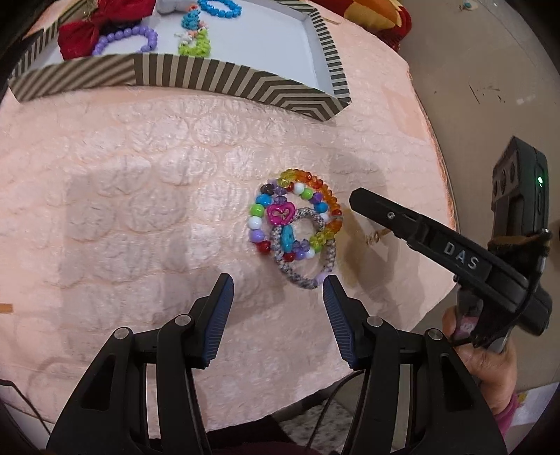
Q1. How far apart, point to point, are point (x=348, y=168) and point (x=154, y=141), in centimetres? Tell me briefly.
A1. Around 17.5 centimetres.

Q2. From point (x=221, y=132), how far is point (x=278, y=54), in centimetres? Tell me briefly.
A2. Roughly 13.5 centimetres.

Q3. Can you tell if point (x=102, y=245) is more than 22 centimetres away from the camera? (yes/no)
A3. no

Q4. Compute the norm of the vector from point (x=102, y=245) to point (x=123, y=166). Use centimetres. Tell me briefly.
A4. I get 5.2 centimetres.

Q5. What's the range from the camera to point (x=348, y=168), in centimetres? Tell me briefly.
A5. Point (x=348, y=168) sits about 20.3 centimetres away.

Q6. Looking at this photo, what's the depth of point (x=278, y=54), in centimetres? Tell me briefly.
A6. I'd say 18.2 centimetres.

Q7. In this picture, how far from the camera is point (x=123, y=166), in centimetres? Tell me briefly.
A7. That's 11.0 centimetres.

